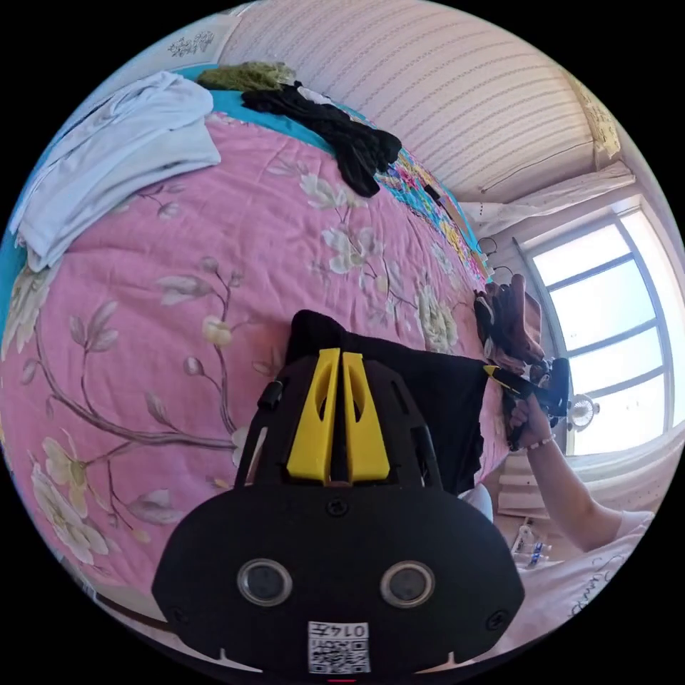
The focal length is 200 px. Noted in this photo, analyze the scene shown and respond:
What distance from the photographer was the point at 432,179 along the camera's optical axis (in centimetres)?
92.9

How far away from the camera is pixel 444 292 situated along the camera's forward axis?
17.49 inches

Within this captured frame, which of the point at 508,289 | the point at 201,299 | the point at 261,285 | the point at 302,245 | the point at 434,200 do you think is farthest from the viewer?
the point at 434,200

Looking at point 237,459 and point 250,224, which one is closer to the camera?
point 237,459

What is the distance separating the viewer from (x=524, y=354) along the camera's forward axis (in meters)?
0.489

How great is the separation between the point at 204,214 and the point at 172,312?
0.387 feet

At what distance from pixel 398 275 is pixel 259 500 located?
1.205ft

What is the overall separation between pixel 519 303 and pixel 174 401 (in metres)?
0.772

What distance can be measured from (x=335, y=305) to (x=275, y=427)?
182 mm

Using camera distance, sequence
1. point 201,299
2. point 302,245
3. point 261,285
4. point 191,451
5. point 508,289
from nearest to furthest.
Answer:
1. point 191,451
2. point 201,299
3. point 261,285
4. point 302,245
5. point 508,289

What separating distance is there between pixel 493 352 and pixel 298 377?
0.663m

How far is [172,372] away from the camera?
116mm

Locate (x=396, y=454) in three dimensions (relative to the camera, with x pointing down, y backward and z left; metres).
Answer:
(0.038, -0.065, -0.019)

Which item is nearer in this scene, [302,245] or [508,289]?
[302,245]

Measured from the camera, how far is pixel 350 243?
0.281m

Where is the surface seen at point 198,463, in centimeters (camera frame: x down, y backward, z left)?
(8.8, -11.4, 11.3)

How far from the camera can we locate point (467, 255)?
78.9 centimetres

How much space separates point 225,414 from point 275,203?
25.0 centimetres

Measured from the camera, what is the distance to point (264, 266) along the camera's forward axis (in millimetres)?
185

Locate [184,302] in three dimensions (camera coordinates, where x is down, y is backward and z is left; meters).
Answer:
(-0.038, -0.131, 0.132)

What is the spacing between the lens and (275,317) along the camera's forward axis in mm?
181

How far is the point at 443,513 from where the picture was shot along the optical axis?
0.136 feet

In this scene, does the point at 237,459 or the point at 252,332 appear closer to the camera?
the point at 237,459
